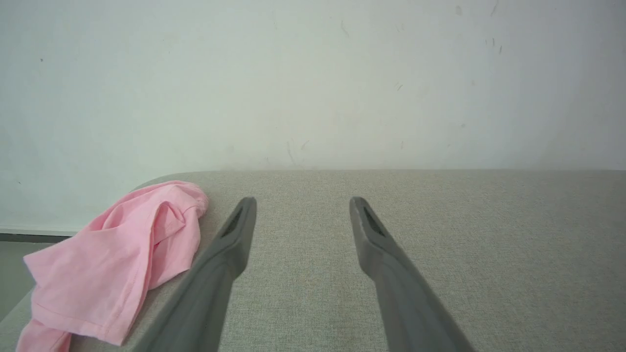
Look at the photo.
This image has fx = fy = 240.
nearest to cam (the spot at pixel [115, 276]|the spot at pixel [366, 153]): The spot at pixel [115, 276]
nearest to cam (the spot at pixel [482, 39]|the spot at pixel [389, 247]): The spot at pixel [389, 247]
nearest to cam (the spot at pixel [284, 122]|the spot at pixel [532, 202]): The spot at pixel [532, 202]
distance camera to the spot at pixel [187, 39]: 470 mm
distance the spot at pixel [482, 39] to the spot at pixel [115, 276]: 653 mm
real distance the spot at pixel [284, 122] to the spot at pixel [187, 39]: 252 mm
